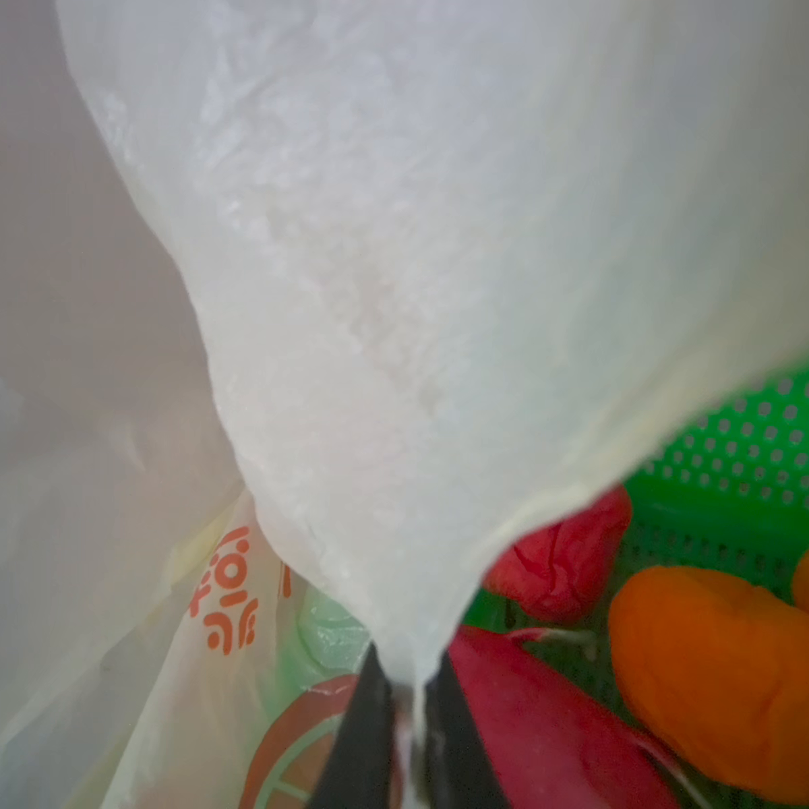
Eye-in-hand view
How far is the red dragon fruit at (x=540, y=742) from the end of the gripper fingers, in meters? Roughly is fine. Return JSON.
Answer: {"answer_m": 0.06}
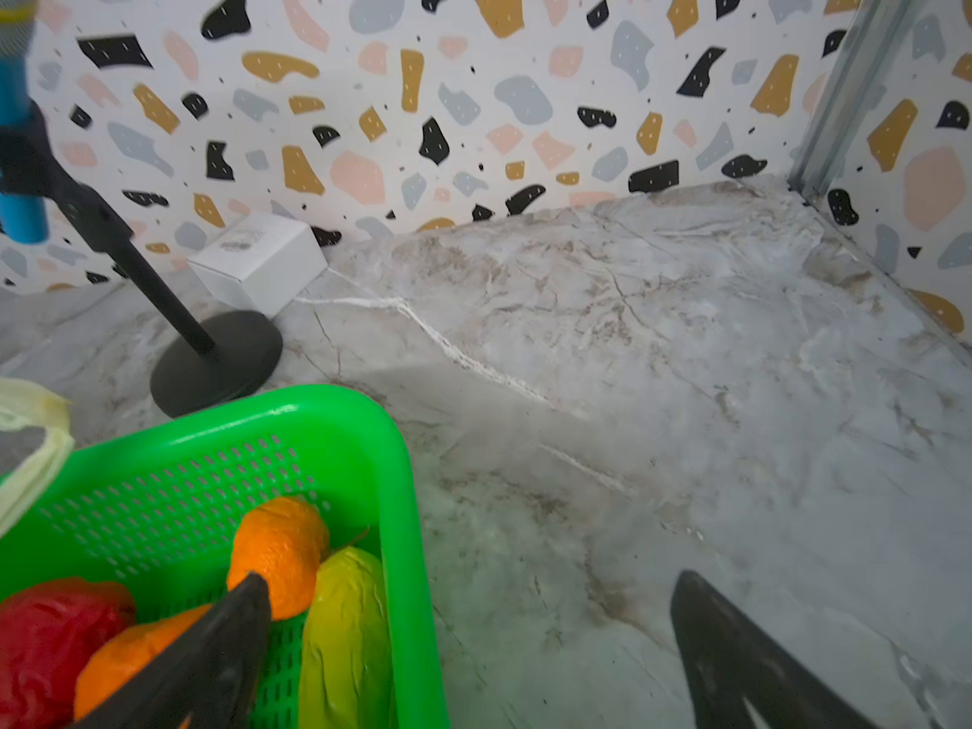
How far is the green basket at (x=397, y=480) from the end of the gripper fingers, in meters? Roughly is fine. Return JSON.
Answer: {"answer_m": 0.09}
